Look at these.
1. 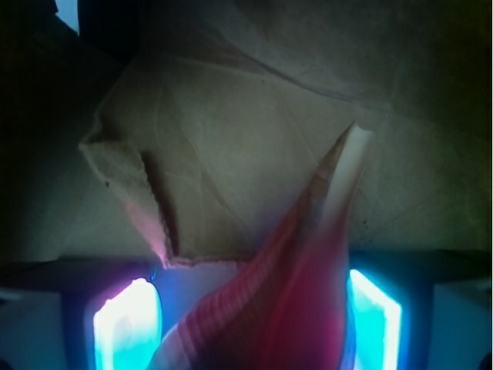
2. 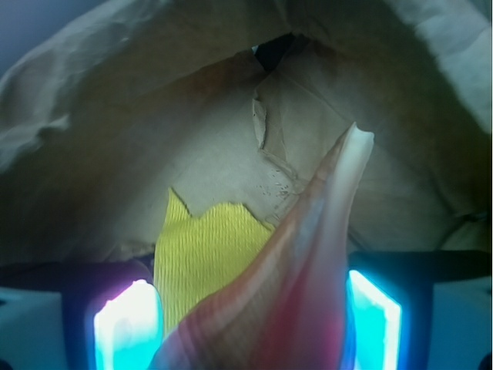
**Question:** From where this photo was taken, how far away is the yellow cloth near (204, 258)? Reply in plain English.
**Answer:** The depth is 147 millimetres.

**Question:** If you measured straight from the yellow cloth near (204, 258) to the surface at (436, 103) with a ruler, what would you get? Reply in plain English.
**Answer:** Around 148 millimetres, point to point.

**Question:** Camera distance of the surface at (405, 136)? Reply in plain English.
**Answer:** Depth: 148 millimetres.

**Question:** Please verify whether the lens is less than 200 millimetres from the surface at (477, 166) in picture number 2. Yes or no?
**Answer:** yes

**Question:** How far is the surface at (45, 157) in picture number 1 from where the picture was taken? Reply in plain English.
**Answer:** Approximately 69 millimetres.

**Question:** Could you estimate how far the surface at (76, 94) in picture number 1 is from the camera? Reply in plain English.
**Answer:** 72 millimetres.

